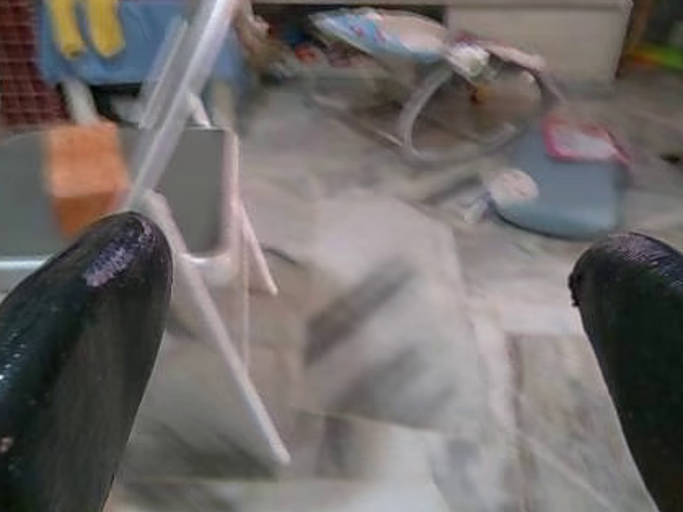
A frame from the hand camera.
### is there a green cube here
no

### Estimate the distance between the camera and the surface at [670, 441]. Use a full sentence.
Looking through the camera, the surface at [670, 441] is about 8 centimeters away.

### Which is closest to the camera between the surface at [447, 445] and the surface at [618, 335]? Use a full sentence.
Checking the surface at [447, 445] against the surface at [618, 335], the one with less depth is the surface at [618, 335].

### Give a pixel on the marble floor, and its distance along the optical axis in centimeters.
[452, 372], 116 centimeters

